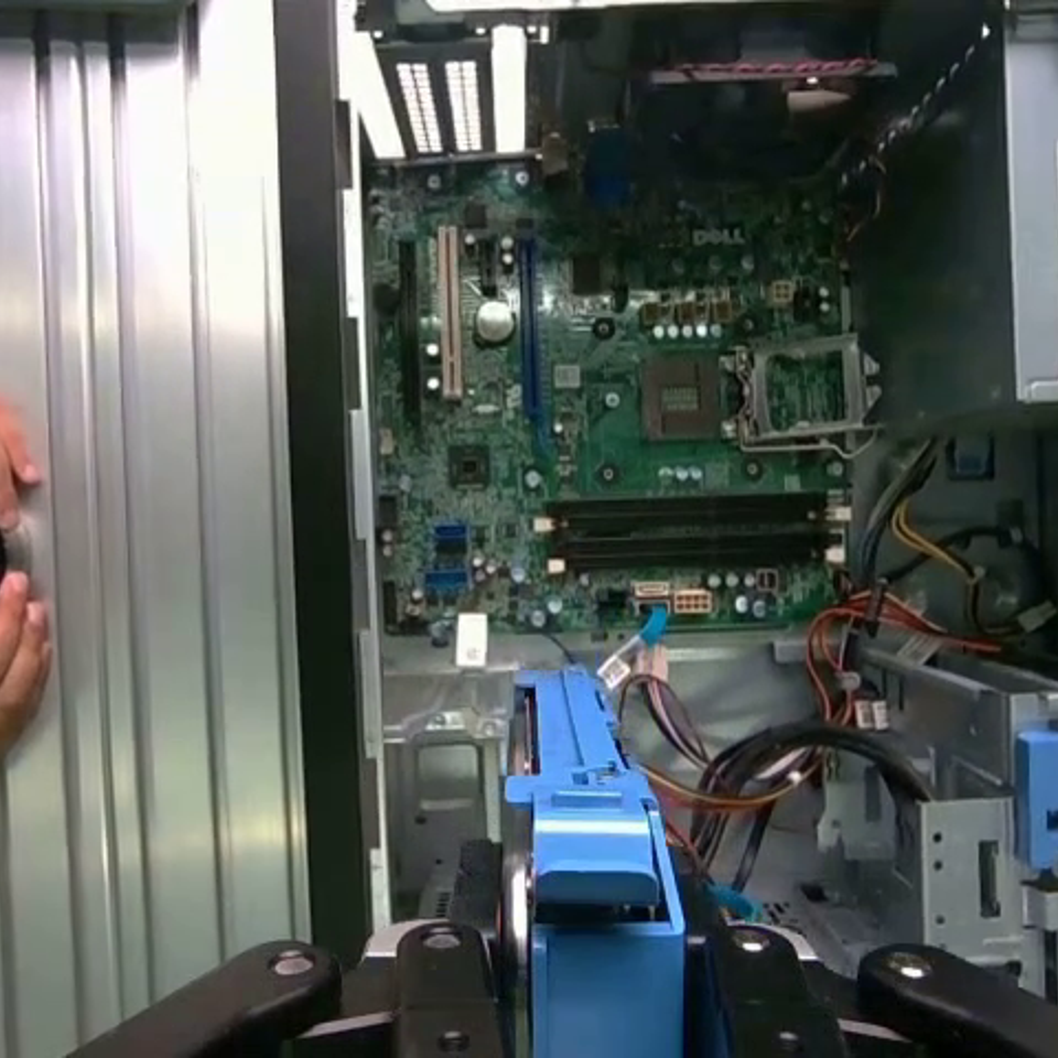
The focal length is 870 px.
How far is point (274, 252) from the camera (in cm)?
46.6
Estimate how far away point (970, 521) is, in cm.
46.1
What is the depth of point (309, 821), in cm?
29.5
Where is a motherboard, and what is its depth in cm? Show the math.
Location: (624, 391)
Endpoints: (619, 208), (619, 629)
Apparent size = 629 - 208 = 421 px
Actual size ≈ 21.7 cm
Depth = focal length * actual size / apparent size = 870 * 21.7 / 421 = 44.8 cm
